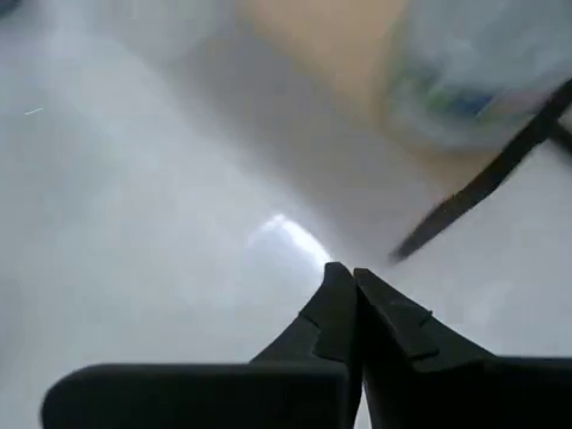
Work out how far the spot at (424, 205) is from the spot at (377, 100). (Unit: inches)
4.7 inches

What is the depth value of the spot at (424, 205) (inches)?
14.2 inches

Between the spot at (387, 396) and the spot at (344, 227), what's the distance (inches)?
11.3 inches

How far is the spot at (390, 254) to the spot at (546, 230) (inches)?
6.2 inches

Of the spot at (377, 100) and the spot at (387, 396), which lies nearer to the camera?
The spot at (387, 396)

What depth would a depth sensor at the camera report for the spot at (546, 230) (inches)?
13.9 inches

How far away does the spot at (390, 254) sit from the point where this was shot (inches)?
13.6 inches

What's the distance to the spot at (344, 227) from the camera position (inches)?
13.9 inches

